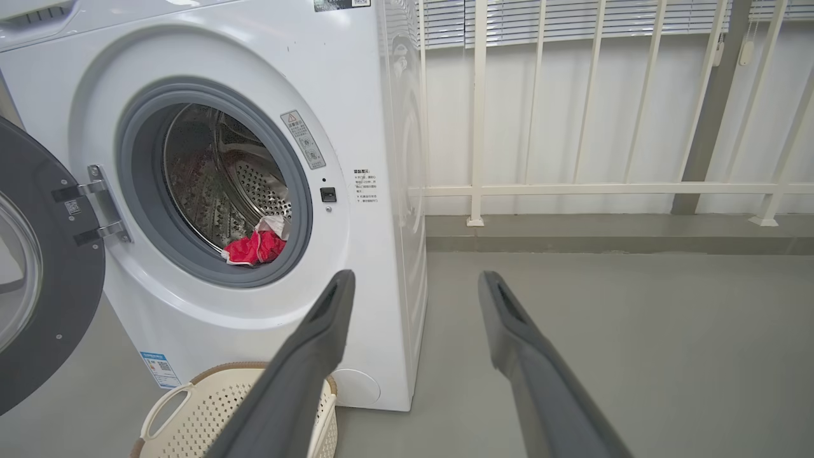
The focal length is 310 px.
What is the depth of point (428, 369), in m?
0.775
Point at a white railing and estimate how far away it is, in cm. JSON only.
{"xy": [699, 188], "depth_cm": 123.2}
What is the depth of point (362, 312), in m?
0.535
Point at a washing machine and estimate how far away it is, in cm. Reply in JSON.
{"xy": [145, 170], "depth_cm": 53.2}
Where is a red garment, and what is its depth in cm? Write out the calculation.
Location: (252, 250)
Edges: (227, 263), (279, 237)
Apparent span = sqrt((279 - 227)**2 + (263 - 237)**2) = 58 px
Physical span ~ 10.8 cm
Depth = focal length * physical span / apparent span = 310 * 10.8 / 58 = 57.7 cm
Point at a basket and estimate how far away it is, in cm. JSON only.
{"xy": [182, 439], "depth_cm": 55.4}
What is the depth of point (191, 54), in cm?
40.9
